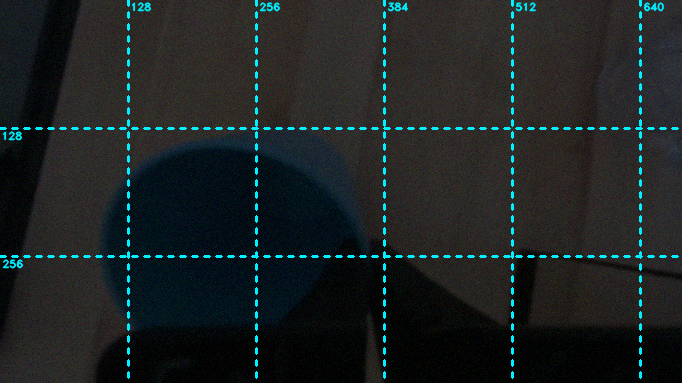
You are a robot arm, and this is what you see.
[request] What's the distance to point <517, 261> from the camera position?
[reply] 19.9 cm
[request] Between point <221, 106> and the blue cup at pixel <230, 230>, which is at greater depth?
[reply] point <221, 106>
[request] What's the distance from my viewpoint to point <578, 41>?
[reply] 21.0 cm
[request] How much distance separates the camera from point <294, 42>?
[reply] 21.4 cm
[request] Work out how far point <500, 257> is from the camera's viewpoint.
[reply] 19.9 cm
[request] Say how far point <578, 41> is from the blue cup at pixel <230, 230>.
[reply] 23.1 cm
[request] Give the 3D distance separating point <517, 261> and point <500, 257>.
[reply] 1.0 cm
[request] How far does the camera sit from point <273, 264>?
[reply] 15.2 cm
